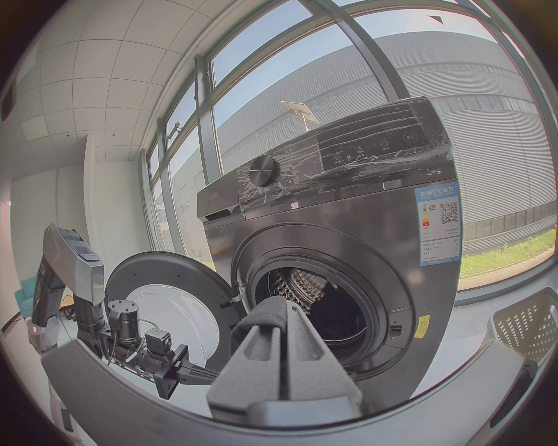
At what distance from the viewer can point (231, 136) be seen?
1266mm

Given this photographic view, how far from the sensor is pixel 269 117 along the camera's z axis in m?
1.023

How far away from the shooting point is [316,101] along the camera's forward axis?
0.807 m

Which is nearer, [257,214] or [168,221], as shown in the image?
[257,214]

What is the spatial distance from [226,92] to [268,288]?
1.781 m

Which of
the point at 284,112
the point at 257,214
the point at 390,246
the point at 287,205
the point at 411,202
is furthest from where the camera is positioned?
the point at 284,112

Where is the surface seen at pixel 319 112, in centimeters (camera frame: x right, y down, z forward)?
(25.7, -71.2, 81.7)

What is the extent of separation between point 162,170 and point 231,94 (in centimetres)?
184.3

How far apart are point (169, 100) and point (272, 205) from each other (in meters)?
3.096

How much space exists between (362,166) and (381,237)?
0.102 m

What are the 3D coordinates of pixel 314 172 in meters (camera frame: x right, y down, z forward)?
(0.052, -0.075, 0.215)

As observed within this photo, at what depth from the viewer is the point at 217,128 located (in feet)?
4.421

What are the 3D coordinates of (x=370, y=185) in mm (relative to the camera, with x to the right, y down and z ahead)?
(122, -50, 181)

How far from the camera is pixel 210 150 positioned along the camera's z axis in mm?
1273

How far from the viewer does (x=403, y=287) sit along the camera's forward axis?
0.583 feet

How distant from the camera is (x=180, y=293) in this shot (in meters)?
0.326

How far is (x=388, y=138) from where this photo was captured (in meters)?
0.152

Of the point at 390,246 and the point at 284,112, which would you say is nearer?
the point at 390,246

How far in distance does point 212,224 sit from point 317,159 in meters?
0.325

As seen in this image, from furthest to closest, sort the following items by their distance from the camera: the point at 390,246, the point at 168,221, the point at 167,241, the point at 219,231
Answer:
the point at 167,241 > the point at 168,221 > the point at 219,231 > the point at 390,246

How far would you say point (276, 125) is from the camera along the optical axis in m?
1.003

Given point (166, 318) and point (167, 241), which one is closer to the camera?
point (166, 318)

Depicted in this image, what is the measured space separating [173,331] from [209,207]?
34.4 cm
